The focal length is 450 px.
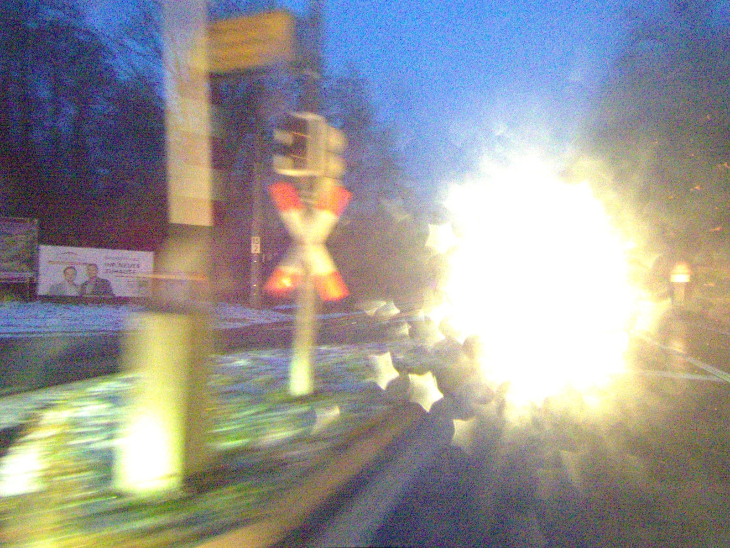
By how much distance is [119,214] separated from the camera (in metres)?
23.0

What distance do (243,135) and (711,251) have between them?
36.6 m

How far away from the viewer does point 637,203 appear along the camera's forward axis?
33.7 m

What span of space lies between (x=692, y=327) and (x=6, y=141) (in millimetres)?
40999

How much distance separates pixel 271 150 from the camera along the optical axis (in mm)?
4812

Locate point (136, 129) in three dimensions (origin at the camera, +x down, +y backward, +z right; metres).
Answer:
(-0.86, -2.81, -1.41)

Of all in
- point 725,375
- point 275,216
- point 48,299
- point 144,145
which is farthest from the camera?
point 48,299

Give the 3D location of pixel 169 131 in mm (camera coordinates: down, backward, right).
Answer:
(-857, -2859, -1224)

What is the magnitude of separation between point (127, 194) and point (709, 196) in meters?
34.3

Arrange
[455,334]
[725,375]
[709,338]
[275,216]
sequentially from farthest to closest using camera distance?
[709,338], [455,334], [725,375], [275,216]

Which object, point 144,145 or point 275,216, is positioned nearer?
point 144,145

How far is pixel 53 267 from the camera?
605 inches

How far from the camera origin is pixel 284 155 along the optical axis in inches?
193

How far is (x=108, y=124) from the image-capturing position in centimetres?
267

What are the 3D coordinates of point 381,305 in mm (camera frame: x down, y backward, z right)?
(1729, -25729, 972)

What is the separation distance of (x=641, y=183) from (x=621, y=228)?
26382mm

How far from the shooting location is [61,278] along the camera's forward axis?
15.5 m

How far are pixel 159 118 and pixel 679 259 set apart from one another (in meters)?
32.0

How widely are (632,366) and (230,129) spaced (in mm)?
8238

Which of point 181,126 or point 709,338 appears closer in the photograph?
point 181,126

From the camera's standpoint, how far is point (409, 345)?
8.80 m

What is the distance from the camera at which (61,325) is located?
35.6 ft

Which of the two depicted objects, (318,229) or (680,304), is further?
(680,304)
